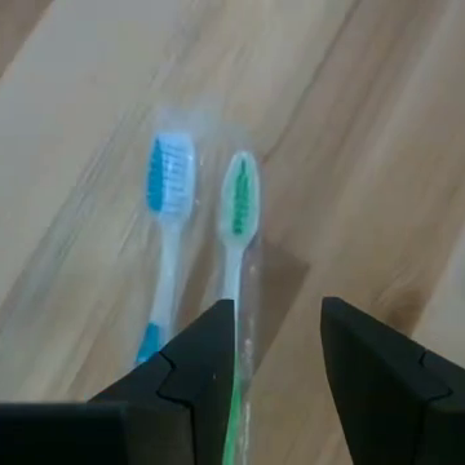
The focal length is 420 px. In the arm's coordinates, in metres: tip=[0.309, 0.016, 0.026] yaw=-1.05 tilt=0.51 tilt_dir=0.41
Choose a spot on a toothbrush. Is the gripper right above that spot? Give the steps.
Toothbrush: pixel (171, 172)
Spot straight below the gripper: (268, 307)
Gap right in the picture ≈ -0.034 m
Gap up in the picture ≈ 0.046 m
Picture right, in the arm's axes = (cos(yaw), sin(yaw)) = (cos(-1.05), sin(-1.05)) = (0.498, -0.867)
Picture up, in the arm's axes = (-sin(yaw), cos(yaw)) = (0.867, 0.498)
Move = gap right × picture right + gap up × picture up = -0.034 × (0.498, -0.867) + 0.046 × (0.867, 0.498) = (0.023, 0.052) m
Goal = tip + move = (0.309, 0.016) + (0.023, 0.052) = (0.332, 0.068) m
Length of the move = √(0.023² + 0.052²) = 0.057 m
Lined up (within 0.02 m)? 0.057 ≥ 0.02, so no
